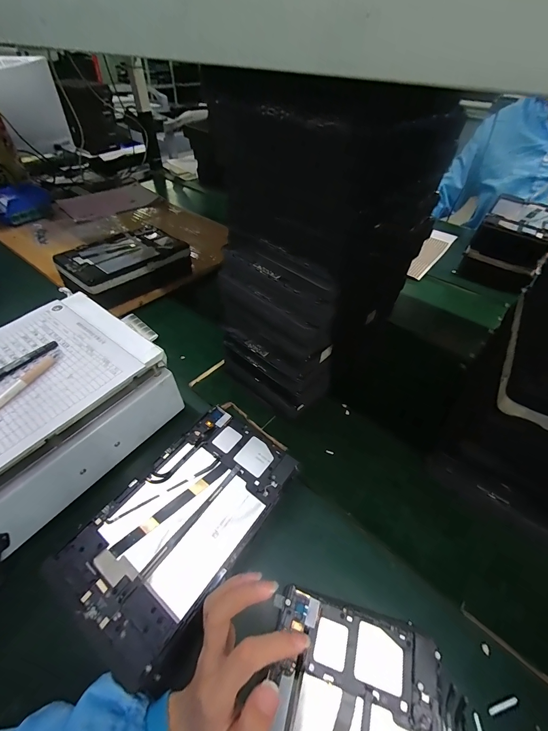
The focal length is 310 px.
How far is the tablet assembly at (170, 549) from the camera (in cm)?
35.0
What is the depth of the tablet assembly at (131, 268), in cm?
71.1
